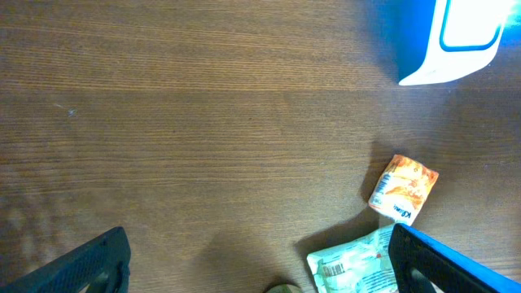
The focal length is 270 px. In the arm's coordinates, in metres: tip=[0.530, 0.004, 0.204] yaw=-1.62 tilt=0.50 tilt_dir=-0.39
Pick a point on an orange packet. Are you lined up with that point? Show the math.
Orange packet: at (408, 180)
Spot straight below the gripper: (227, 177)
Gap right in the image ~ 0.215 m
Gap up in the image ~ -0.001 m
Image right, in the arm's axes = (cos(yaw), sin(yaw)) = (cos(-1.62), sin(-1.62)) = (-0.049, -0.999)
Image up, in the arm's axes = (-sin(yaw), cos(yaw)) = (0.999, -0.049)
Move = gap right * image right + gap up * image up = 0.215 * (-0.049, -0.999) + (-0.001) * (0.999, -0.049) = (-0.012, -0.215) m
Goal = tip + move = (0.530, 0.004) + (-0.012, -0.215) = (0.518, -0.211) m
Distance to move = sqrt((-0.012)**2 + (-0.215)**2) = 0.215 m
Lined up (within 0.02 m)? 0.215 >= 0.02, so no
